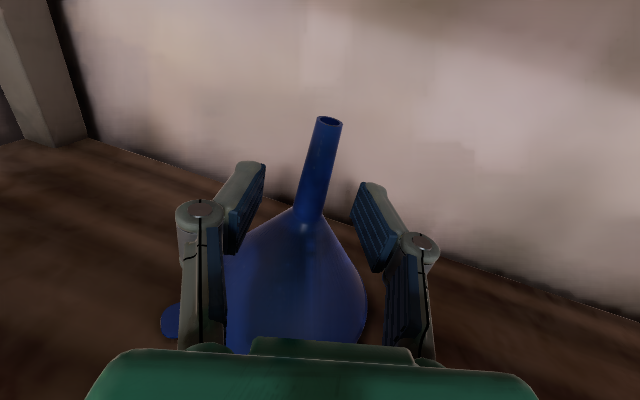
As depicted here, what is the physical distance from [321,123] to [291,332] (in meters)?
0.107

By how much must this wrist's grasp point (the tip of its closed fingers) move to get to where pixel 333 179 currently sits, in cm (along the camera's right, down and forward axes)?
(1.8, -2.1, 12.7)

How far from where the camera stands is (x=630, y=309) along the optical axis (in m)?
0.254

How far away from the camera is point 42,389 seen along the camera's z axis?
11.6 cm

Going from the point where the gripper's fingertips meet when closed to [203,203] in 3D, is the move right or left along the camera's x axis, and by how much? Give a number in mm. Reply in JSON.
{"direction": "left", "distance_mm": 35}

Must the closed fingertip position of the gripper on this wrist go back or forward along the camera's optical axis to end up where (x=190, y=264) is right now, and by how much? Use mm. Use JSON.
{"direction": "back", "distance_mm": 52}

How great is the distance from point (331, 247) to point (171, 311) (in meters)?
0.102

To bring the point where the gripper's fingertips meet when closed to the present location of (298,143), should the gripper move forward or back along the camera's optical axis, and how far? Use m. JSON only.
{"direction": "forward", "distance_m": 0.116}

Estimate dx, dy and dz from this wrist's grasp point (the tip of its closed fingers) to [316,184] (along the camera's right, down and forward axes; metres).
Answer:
(0.003, -0.008, -0.003)

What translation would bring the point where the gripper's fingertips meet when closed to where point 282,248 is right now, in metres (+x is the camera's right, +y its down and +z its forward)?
(-0.015, 0.025, 0.010)

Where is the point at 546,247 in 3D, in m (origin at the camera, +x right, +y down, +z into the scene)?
(0.211, 0.044, 0.240)

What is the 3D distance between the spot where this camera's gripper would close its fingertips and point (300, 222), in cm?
1.6

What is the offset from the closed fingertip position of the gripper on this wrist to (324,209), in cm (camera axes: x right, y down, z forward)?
(0.9, 0.9, 14.9)

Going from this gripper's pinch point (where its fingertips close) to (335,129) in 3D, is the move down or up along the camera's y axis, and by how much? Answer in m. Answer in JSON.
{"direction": "up", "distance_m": 0.031}

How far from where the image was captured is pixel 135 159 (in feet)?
0.875

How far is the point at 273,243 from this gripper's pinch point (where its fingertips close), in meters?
0.033

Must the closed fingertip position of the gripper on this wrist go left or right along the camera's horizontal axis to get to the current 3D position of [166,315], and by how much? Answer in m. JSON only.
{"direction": "left", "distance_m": 0.085}

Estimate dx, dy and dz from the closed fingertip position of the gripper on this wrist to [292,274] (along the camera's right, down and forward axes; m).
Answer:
(-0.010, 0.038, 0.009)

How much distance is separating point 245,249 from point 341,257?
2.27 inches

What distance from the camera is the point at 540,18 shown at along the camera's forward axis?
16.0cm
